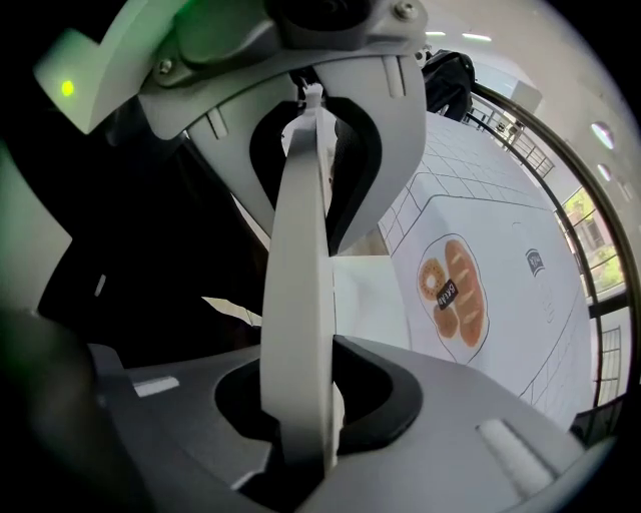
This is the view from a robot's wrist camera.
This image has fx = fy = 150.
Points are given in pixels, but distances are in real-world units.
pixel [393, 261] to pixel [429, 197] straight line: 17.4 cm
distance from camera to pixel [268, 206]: 7.4 cm
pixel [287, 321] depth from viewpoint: 5.1 cm
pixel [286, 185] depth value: 8.6 cm
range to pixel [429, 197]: 17.8 cm
